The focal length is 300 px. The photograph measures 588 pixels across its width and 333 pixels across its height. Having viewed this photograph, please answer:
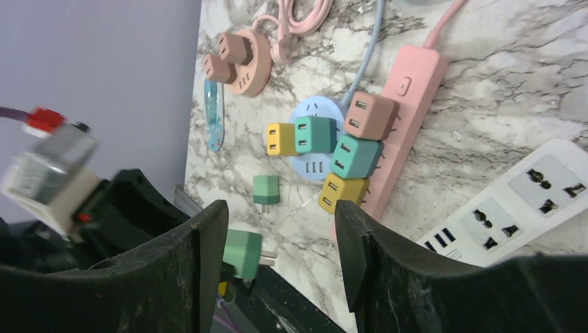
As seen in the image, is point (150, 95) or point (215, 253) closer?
point (215, 253)

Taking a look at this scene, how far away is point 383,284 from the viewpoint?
0.076 metres

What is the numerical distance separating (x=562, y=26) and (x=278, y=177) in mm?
368

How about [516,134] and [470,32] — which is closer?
[516,134]

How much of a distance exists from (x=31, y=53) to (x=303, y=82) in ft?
1.689

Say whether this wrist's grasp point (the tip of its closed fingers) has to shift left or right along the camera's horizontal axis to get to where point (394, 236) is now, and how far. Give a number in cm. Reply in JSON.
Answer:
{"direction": "right", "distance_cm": 3.8}

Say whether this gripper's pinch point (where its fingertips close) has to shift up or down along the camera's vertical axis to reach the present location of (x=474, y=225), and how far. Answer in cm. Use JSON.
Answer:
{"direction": "down", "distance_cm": 2.9}

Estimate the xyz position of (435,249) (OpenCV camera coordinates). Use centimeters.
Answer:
(12.7, 7.4, 27.3)

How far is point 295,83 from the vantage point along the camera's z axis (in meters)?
0.451

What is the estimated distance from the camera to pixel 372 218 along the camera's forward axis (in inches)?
4.48

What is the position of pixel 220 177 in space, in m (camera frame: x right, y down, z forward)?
(-0.157, 0.018, 0.628)

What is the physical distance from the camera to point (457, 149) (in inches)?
11.20

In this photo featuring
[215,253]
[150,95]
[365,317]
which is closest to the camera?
[365,317]

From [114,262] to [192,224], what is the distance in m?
0.033

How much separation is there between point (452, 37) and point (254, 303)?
1.649 feet

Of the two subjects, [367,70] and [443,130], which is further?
[367,70]

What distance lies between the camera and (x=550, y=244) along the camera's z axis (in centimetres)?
23.5

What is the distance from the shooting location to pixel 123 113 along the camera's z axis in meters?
0.671

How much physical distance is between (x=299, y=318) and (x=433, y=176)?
30.2 centimetres

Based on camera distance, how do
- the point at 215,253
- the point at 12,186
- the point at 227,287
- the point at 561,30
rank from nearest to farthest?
the point at 215,253 < the point at 12,186 < the point at 561,30 < the point at 227,287

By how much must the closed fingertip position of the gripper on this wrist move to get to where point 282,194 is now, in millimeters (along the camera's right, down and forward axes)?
(-15, 23, 330)

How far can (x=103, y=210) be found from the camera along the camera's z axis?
22.3 cm

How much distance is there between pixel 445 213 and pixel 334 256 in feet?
0.533

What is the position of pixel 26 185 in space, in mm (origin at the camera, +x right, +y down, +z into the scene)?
(-168, 11, 186)

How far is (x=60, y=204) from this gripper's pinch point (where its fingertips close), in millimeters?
160

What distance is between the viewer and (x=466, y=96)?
27.7 cm

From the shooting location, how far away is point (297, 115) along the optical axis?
0.406m
